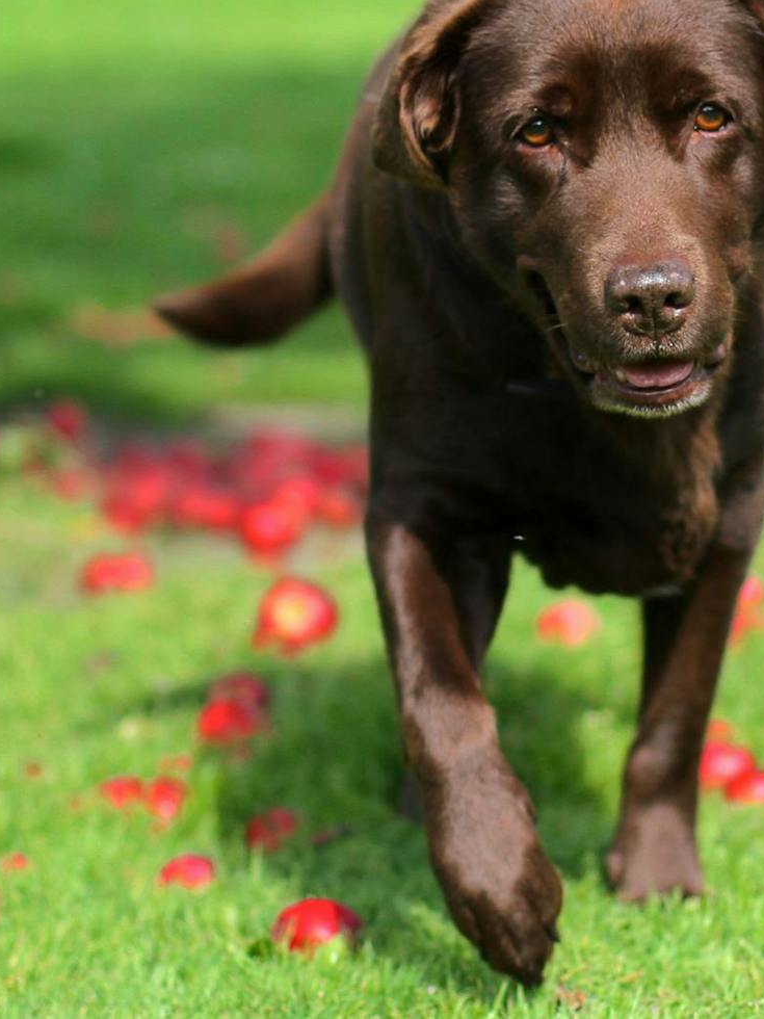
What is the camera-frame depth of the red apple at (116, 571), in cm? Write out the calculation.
Edge pixels: (78, 576), (154, 571)
Actual size parallel to the image plane ≈ 21.5 cm
Size in the image = sqrt((154 - 78)^2 + (576 - 571)^2) = 76 px
Focal length ≈ 2170 px
Depth = focal length * actual size / size in the image = 2170 * 21.5 / 76 = 613.9 cm
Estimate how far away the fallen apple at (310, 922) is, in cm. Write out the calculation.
Edge pixels: (270, 936), (359, 917)
Actual size parallel to the image plane ≈ 15.3 cm
Size in the image = sqrt((359 - 270)^2 + (936 - 917)^2) = 91 px
Depth = focal length * actual size / size in the image = 2170 * 15.3 / 91 = 364.8 cm
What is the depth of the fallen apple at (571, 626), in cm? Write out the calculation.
Edge pixels: (535, 623), (600, 624)
Actual size parallel to the image plane ≈ 16.4 cm
Size in the image = sqrt((600 - 535)^2 + (624 - 623)^2) = 65 px
Depth = focal length * actual size / size in the image = 2170 * 16.4 / 65 = 547.5 cm
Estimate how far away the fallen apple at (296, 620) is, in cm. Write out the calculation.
Edge pixels: (256, 616), (339, 616)
Actual size parallel to the image plane ≈ 20.2 cm
Size in the image = 339 - 256 = 83 px
Depth = focal length * actual size / size in the image = 2170 * 20.2 / 83 = 528.1 cm
